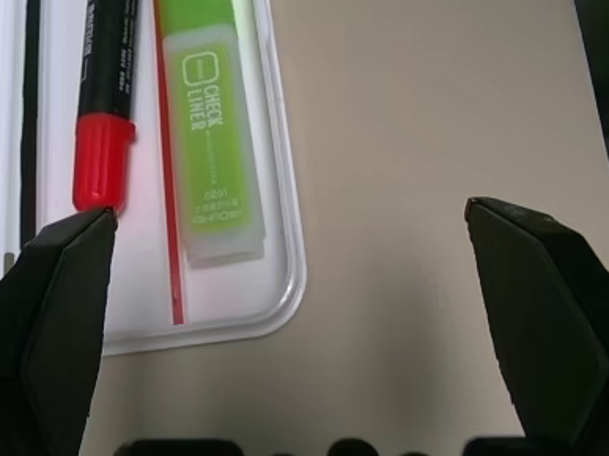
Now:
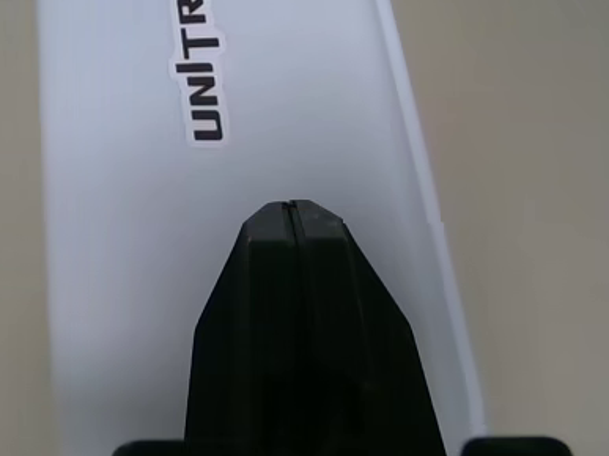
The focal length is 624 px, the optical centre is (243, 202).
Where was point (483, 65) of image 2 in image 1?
[352, 51]
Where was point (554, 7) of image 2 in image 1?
[401, 14]
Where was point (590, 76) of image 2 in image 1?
[422, 59]
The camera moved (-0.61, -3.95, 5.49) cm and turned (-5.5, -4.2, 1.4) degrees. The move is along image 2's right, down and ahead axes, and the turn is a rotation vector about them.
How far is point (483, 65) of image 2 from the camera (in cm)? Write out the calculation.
In image 1: (352, 51)
Lens distortion: small
Corrected for the turn = (352, 51) rotated by (5.5, 4.2, -1.4) degrees = (399, -20)
Shift in y = -20 - 65 = -85 px
Pixels from centre = -20 - 202 = -222 px
Depth = (focal length × move down - pixels from centre × move ahead) / shift = (624 × (-3.95) - (-222) × 5.49) / (-85) = (-2464.8 - (-1218.78)) / (-85) = -1246.02 / (-85) = 14.7 cm
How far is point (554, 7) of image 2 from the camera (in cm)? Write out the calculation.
In image 1: (401, 14)
Lens distortion: small
Corrected for the turn = (401, 14) rotated by (5.5, 4.2, -1.4) degrees = (452, -63)
Shift in x = 452 - 554 = -102 px
Pixels from centre = 452 - 243 = 209 px
Depth = (focal length × move right - pixels from centre × move ahead) / shift = (624 × (-0.61) - 209 × 5.49) / (-102) = (-380.64 - 1147.41) / (-102) = -1528.05 / (-102) = 15.0 cm
